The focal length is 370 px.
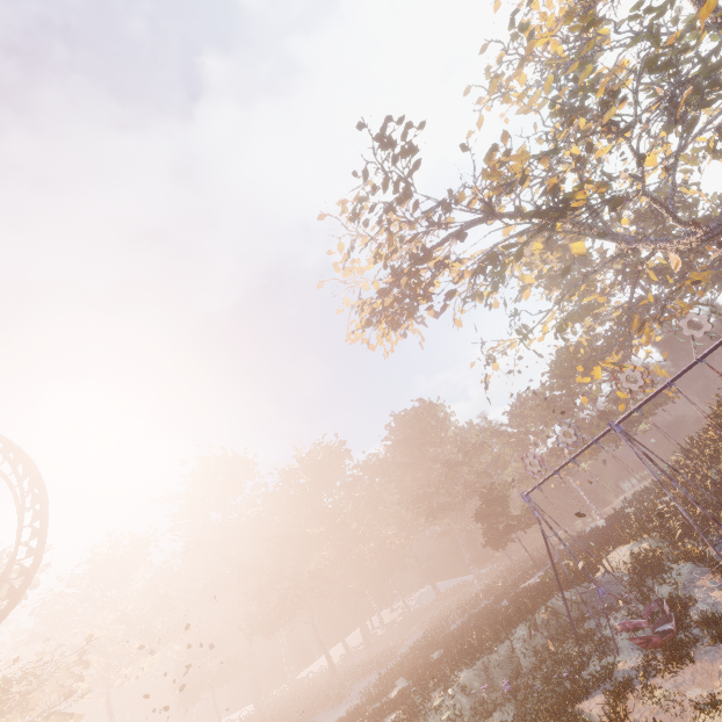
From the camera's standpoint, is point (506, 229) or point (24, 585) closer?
point (24, 585)

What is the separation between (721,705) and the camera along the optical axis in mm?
8791

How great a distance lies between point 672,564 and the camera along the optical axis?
18.0 m

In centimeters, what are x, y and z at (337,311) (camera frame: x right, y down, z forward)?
(-162, -338, 2547)

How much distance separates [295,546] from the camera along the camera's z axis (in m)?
56.9

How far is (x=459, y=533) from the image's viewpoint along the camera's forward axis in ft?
248

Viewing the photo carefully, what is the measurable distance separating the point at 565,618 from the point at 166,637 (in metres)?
52.7

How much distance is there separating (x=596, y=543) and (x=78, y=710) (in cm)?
9187

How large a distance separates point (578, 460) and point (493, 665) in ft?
143

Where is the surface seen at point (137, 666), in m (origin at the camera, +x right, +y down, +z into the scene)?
(-30.44, 41.69, 50.67)

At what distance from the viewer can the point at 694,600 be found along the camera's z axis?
14.3 m

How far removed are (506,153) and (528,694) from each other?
24688mm

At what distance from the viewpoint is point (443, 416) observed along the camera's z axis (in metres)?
60.6

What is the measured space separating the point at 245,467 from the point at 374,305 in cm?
5345

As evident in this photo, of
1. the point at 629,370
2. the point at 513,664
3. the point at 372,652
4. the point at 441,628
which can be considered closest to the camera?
the point at 629,370

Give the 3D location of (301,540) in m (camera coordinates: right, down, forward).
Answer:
(-9.22, 27.72, 57.47)

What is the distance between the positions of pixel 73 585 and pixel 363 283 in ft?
175

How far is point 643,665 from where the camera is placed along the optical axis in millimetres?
12315

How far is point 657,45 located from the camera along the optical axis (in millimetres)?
15174

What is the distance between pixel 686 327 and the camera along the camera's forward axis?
36.2 ft

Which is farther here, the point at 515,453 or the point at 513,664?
the point at 515,453

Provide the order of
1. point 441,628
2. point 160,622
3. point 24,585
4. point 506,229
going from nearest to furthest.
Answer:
1. point 24,585
2. point 506,229
3. point 441,628
4. point 160,622

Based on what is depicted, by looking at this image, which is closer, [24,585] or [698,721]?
[698,721]
